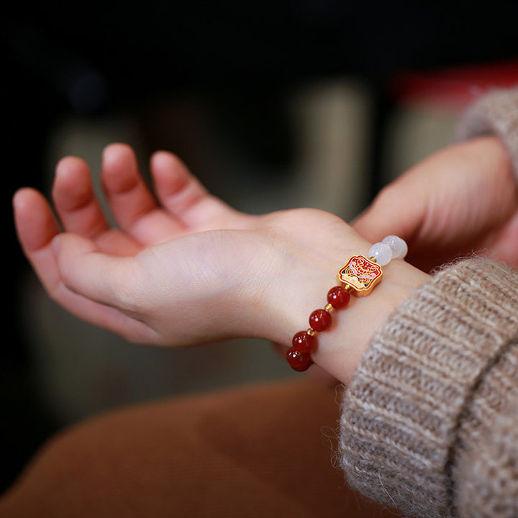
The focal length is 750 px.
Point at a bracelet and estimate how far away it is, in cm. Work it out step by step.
Location: (339, 296)
Endpoints: (288, 362), (396, 237)
Apparent span = sqrt((396 - 288)^2 + (362 - 237)^2) = 165 px
True span ≈ 6.2 cm
Distance = focal length * true span / apparent span = 750 * 6.2 / 165 = 28.2 cm
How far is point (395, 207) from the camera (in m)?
0.338
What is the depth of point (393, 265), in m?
0.294
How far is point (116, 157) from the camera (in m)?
0.355
